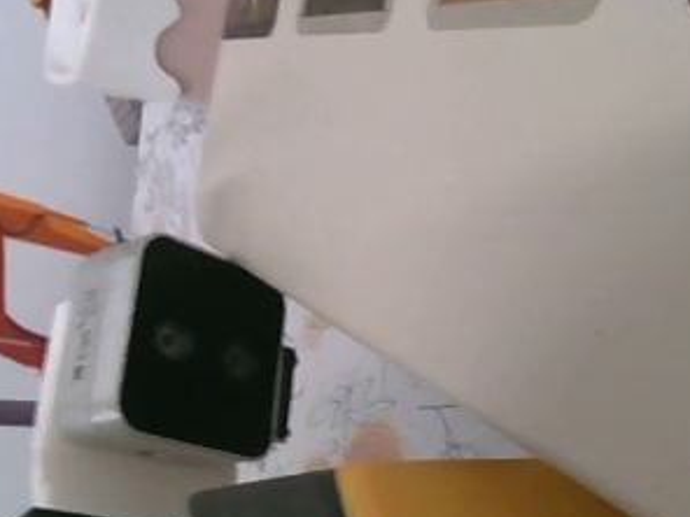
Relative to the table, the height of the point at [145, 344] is 0.6 inches.
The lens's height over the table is 2.5 inches.
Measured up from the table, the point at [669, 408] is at 0.0 inches.
